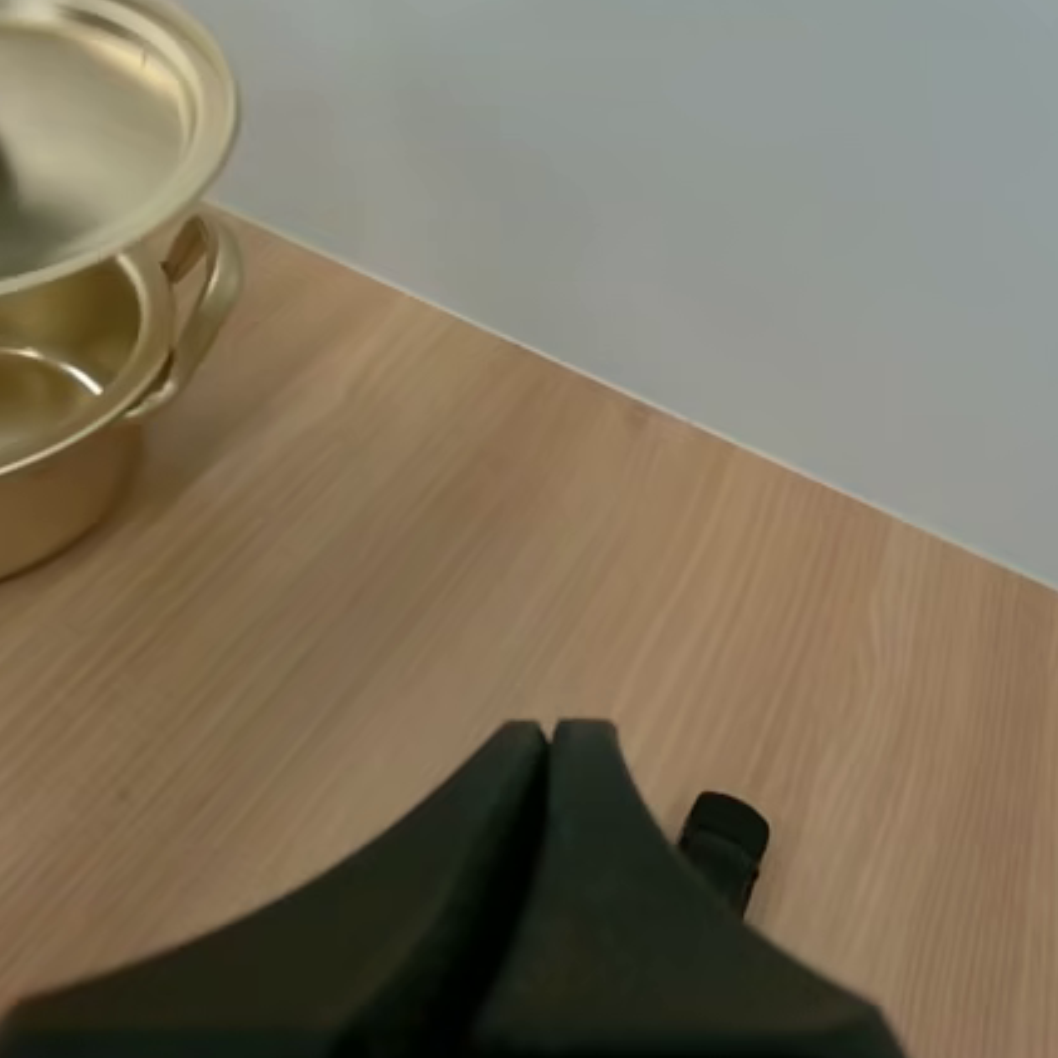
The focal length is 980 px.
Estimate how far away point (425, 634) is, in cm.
35.2
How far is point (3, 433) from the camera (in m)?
0.357
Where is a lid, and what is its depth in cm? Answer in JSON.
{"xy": [104, 131], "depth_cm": 29.7}
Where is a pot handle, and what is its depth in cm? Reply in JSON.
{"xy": [204, 242], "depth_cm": 33.7}
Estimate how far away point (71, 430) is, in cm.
28.7
